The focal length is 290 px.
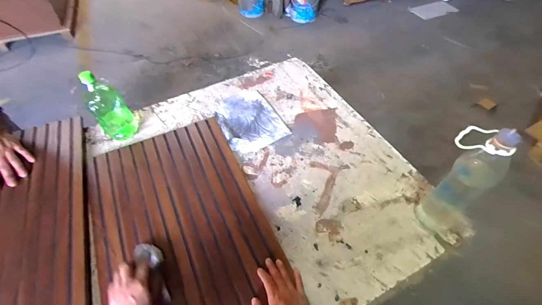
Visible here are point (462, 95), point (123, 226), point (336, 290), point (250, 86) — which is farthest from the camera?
point (462, 95)

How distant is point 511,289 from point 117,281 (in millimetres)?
1584

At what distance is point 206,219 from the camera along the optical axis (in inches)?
26.96

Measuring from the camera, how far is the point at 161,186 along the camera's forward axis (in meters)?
0.72

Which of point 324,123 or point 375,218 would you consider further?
point 324,123

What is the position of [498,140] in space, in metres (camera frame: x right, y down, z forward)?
(0.365, -0.020, 0.460)

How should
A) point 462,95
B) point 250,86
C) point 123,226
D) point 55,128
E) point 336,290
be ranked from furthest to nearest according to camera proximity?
point 462,95
point 250,86
point 55,128
point 123,226
point 336,290

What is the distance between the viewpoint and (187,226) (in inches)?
26.05

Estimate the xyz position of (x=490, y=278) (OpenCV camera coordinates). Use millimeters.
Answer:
(1021, 585, 1334)

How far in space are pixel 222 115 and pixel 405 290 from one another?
1.16 metres

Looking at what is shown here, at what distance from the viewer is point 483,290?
4.303ft

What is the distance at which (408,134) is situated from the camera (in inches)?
78.92

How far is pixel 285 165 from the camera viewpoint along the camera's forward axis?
77.8 centimetres

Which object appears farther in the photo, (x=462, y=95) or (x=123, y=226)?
(x=462, y=95)

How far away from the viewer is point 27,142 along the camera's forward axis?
824 mm

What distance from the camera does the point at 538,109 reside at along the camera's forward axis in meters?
1.92

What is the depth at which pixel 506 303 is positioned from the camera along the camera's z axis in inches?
49.19

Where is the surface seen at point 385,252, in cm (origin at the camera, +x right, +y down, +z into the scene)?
(25.5, 22.3, 63.7)

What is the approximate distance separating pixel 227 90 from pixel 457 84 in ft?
7.20

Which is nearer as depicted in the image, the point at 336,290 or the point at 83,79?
the point at 336,290

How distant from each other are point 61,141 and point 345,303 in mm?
799

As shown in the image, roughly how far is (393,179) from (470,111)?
6.148 ft

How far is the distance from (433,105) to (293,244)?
2025 millimetres
